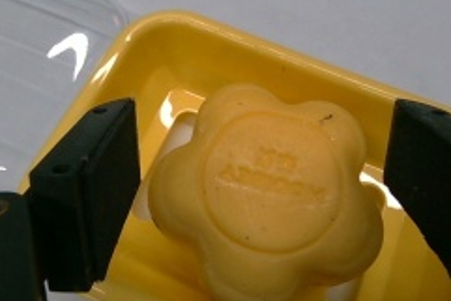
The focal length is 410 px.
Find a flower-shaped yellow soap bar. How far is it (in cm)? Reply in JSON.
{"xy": [259, 197], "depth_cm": 10.3}
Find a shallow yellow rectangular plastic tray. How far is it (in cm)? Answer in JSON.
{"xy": [176, 55], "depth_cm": 14.9}
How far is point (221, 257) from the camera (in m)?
0.10
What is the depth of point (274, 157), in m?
0.11
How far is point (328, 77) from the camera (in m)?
0.13
